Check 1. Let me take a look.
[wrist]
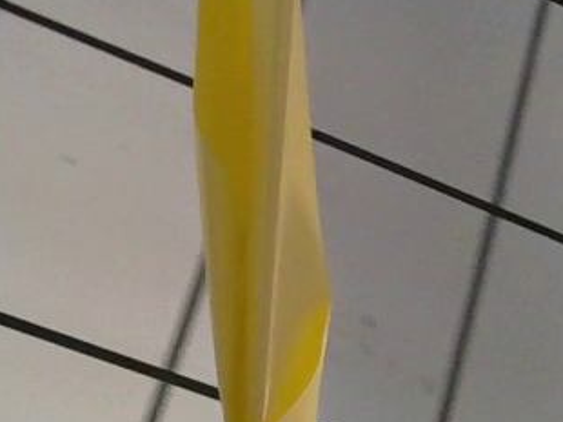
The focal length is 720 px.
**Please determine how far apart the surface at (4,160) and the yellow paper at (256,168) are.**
~0.165m.

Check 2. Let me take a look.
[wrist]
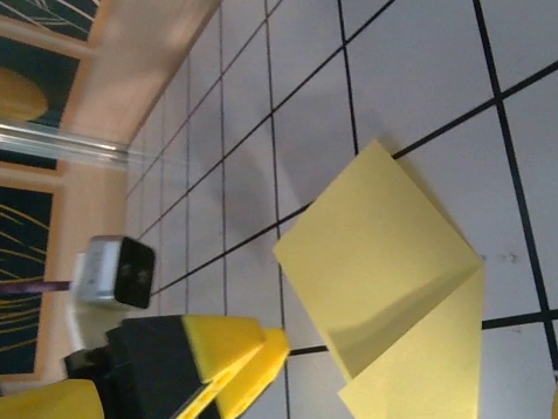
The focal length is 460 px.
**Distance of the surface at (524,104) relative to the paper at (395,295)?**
~0.114m.

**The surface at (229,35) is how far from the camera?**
~0.508m.

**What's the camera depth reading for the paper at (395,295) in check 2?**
~0.247m.

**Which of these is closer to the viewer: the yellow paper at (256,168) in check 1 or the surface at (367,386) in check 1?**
The yellow paper at (256,168) in check 1.

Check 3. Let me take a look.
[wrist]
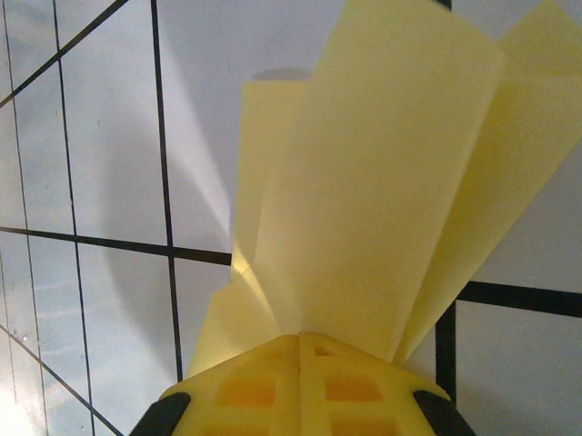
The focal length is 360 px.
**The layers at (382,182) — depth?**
~0.071m.

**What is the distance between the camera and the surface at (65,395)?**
~0.240m.

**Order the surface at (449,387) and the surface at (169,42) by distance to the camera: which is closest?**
The surface at (449,387).

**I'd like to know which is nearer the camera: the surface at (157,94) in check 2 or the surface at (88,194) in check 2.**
The surface at (157,94) in check 2.

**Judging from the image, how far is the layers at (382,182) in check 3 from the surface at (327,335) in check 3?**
~0.039m.

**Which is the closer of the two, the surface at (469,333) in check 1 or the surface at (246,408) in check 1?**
The surface at (246,408) in check 1.

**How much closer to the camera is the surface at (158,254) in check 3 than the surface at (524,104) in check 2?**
0.055m.

